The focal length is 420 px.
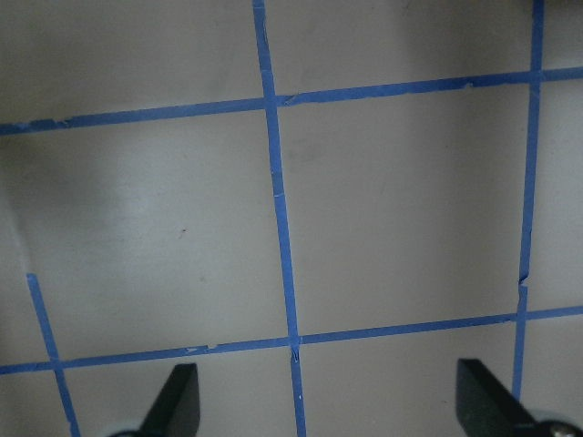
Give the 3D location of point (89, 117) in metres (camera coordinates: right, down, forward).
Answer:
(-0.178, -0.090, 0.370)

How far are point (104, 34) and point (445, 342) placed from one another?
1.450 feet

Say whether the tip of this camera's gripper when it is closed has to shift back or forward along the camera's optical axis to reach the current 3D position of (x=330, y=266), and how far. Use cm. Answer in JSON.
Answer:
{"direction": "forward", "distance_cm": 26.0}

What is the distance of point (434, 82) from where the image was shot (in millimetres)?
374

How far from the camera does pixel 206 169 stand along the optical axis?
1.272ft

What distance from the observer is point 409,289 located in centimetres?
43.2

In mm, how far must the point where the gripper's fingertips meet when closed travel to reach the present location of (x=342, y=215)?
256

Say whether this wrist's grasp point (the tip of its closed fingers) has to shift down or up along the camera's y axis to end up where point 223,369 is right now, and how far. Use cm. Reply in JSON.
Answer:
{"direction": "down", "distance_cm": 10.1}

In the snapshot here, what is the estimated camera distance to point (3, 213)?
1.280 ft

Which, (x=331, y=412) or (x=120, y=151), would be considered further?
(x=331, y=412)

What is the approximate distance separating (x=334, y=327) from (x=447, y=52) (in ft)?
0.929

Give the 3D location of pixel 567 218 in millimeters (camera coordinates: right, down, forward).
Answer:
(273, -2, 418)

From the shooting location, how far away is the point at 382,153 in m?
0.391

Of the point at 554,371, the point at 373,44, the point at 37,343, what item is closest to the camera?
the point at 373,44

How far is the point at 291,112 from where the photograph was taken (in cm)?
37.6

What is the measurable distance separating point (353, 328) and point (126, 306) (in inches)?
9.16

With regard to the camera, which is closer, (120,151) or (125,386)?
(120,151)

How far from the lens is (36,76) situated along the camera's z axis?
14.10 inches

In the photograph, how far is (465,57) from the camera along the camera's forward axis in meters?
0.369

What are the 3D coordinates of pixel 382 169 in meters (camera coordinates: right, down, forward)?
(0.083, -0.047, 0.395)

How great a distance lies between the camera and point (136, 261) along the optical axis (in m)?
0.409

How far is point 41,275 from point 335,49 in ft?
1.141

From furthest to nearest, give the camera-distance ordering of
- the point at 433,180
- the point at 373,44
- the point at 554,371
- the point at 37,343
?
the point at 554,371
the point at 37,343
the point at 433,180
the point at 373,44

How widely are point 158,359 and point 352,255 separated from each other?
0.228m

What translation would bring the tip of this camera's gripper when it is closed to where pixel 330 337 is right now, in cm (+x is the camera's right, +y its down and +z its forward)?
(2.7, 6.6, 28.4)

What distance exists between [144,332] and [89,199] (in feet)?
0.474

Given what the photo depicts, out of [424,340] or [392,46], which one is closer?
[392,46]
